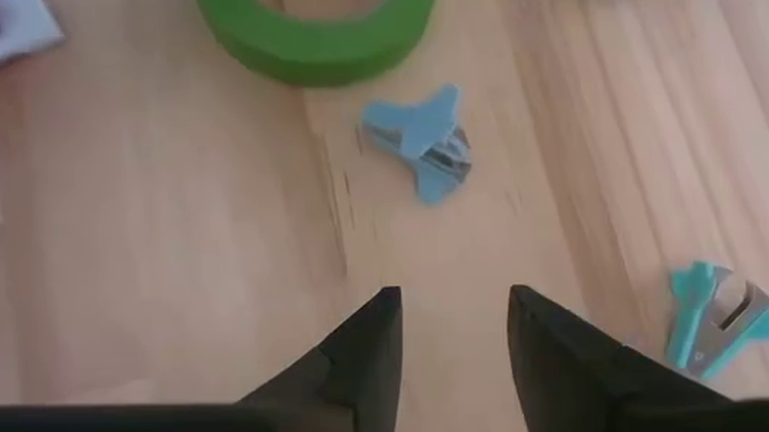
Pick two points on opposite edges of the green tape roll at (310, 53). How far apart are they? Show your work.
True size ~ 10.1 cm
Edges: (207, 22), (426, 22)
Apparent size = 426 - 207 = 219 px
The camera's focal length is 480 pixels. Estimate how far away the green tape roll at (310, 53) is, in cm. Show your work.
Depth = focal length * true size / apparent size = 480 * 10.1 / 219 = 22.1 cm
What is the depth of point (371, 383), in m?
0.065
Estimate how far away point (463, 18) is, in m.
0.256
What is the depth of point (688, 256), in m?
0.251
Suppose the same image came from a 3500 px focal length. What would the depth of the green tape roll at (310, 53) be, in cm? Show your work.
Depth = focal length * true size / apparent size = 3500 * 10.1 / 219 = 161.4 cm
